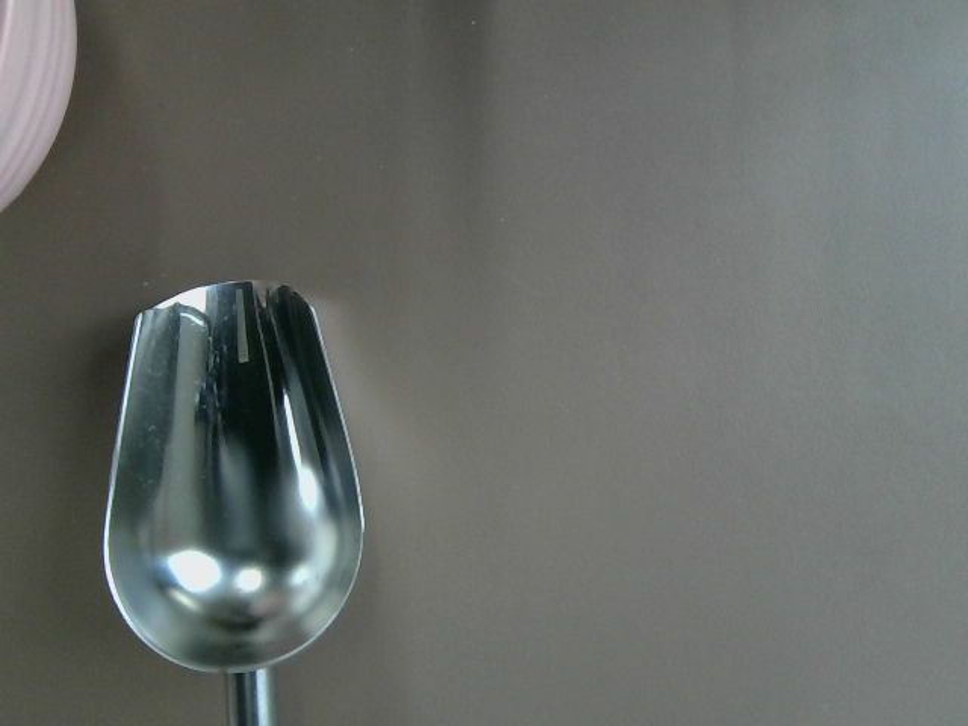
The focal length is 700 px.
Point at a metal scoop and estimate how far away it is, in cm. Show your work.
Pixel: (233, 530)
Edges: (219, 671), (260, 283)
Span in the image = √((260 - 219)² + (671 - 283)²) = 390 px
Real span ≈ 15.0 cm
Distance from the camera = focal length × real span / span in the image = 700 × 15.0 / 390 = 26.9 cm
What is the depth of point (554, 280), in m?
0.292
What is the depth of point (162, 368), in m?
0.274
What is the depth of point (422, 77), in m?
0.284
